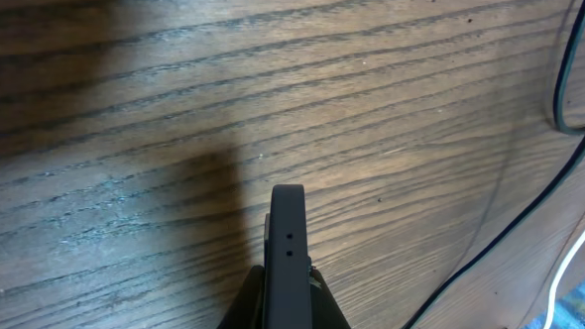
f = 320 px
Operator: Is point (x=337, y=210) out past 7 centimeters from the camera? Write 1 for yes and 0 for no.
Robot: 1
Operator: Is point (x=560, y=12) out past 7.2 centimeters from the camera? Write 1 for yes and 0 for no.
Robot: 1
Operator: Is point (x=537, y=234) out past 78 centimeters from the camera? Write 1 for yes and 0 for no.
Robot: 0
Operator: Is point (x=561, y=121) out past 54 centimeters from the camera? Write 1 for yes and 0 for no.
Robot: 0
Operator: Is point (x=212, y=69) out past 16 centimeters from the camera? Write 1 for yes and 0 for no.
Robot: 0
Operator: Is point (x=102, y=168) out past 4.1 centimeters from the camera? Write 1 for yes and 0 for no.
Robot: 1
